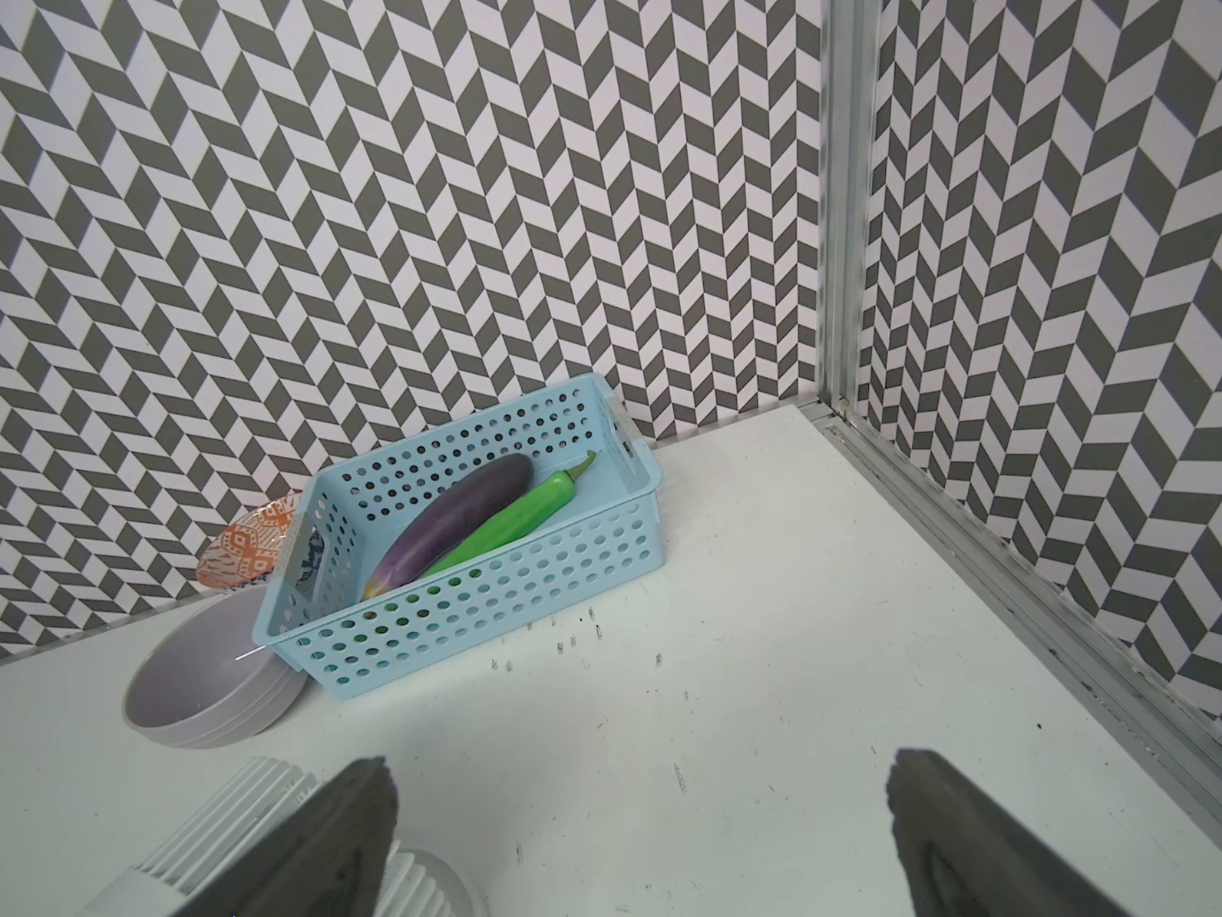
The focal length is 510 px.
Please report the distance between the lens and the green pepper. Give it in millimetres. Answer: In camera coordinates, the green pepper has a depth of 469 mm.
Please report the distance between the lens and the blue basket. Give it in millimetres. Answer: In camera coordinates, the blue basket has a depth of 359 mm.
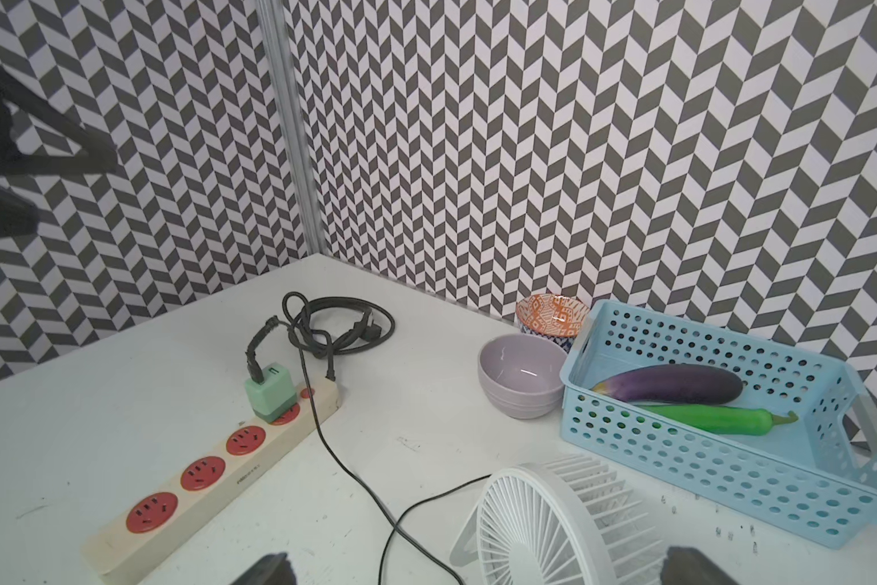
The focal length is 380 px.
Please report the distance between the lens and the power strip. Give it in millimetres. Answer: In camera coordinates, the power strip has a depth of 314 mm.
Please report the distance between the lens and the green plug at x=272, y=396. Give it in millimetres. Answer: In camera coordinates, the green plug at x=272, y=396 has a depth of 411 mm.
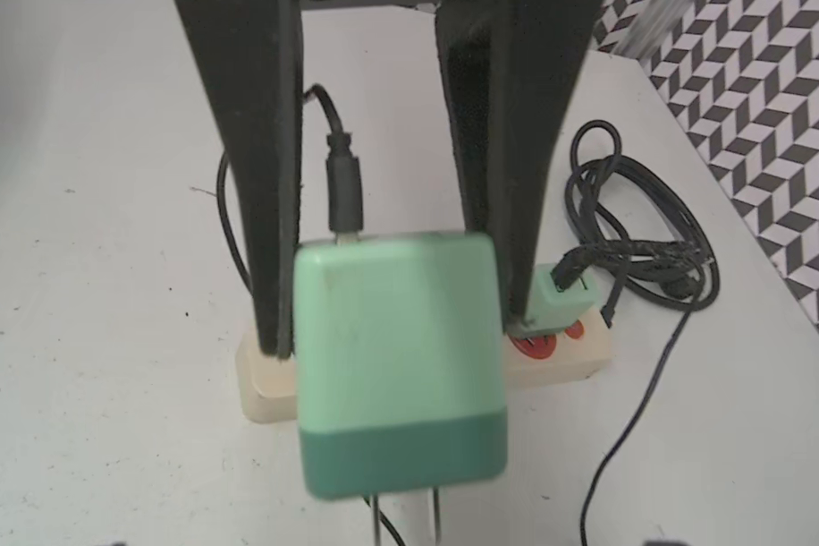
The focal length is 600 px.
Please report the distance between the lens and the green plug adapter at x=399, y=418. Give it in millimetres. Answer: In camera coordinates, the green plug adapter at x=399, y=418 has a depth of 104 mm.
